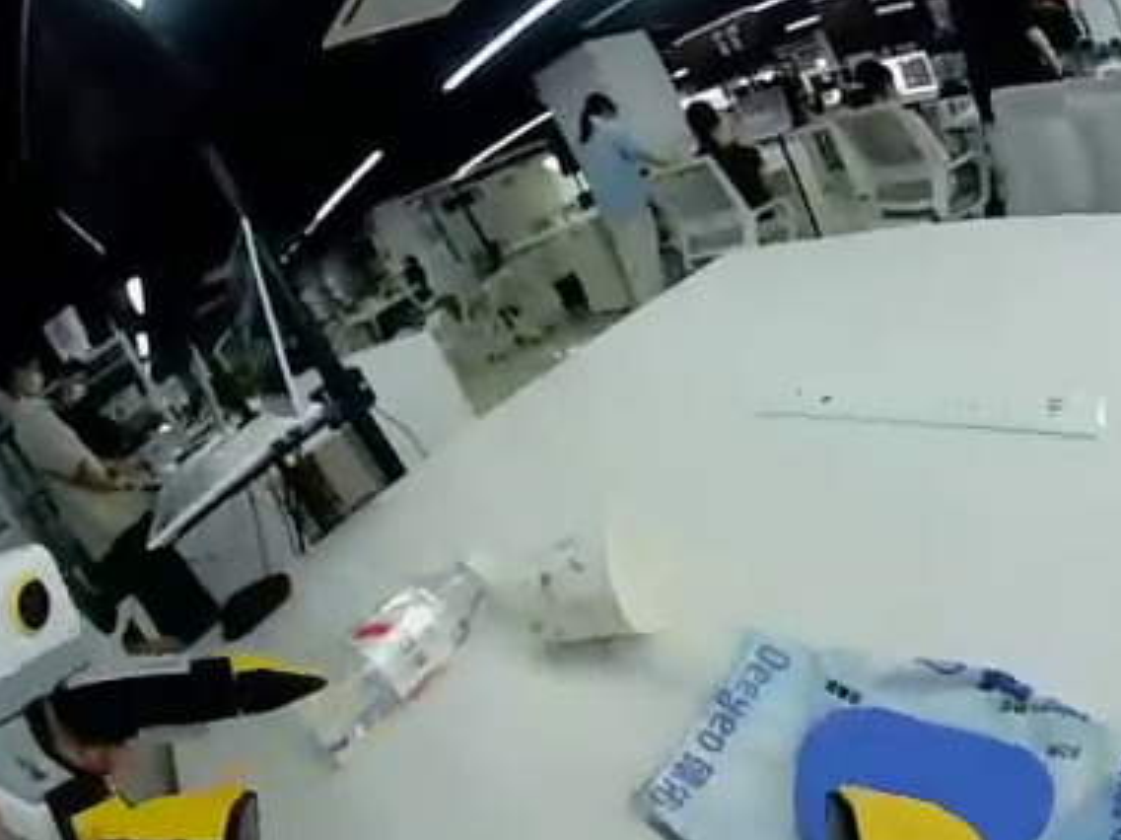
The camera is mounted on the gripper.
Based on the image, is the bottle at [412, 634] more than 100 mm across?
Nope.
Image-space vertical direction needed to move the bottle onto the white power strip: up or down?
up
Find the bottle in the image. Is the white power strip to the right or left of it?
right
